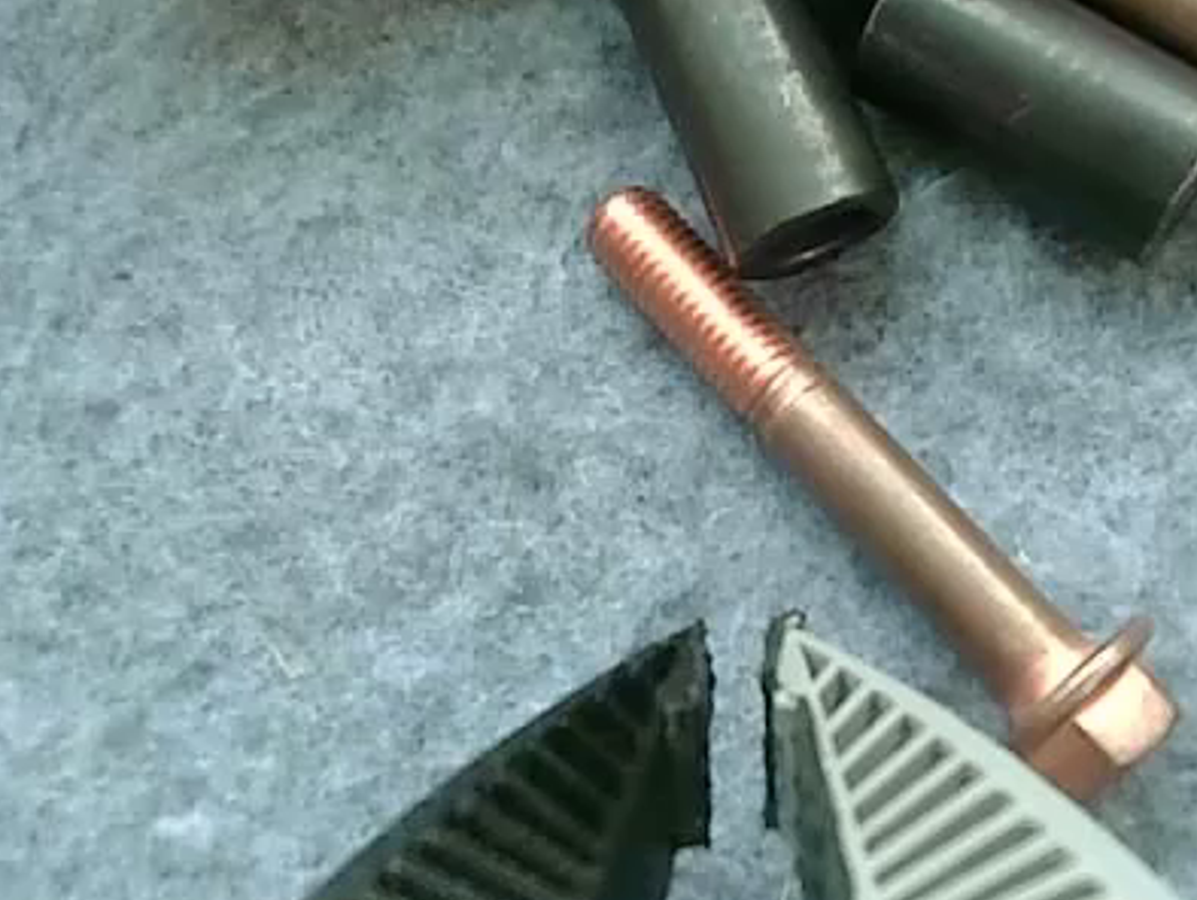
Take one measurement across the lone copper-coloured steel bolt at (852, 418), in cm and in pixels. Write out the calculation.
Real span: about 7.2 cm
Opposite edges: (663, 198), (1143, 755)
Span in pixels = sqrt((1143 - 663)^2 + (755 - 198)^2) = 735 px
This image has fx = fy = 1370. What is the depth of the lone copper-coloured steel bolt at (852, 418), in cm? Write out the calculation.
Distance = focal length * real span / span in pixels = 1370 * 7.2 / 735 = 13.4 cm
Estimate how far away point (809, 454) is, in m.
0.13
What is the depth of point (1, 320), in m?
0.16
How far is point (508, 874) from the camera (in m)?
0.10
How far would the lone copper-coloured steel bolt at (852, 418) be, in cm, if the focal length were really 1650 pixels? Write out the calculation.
Distance = focal length * real span / span in pixels = 1650 * 7.2 / 735 = 16.2 cm
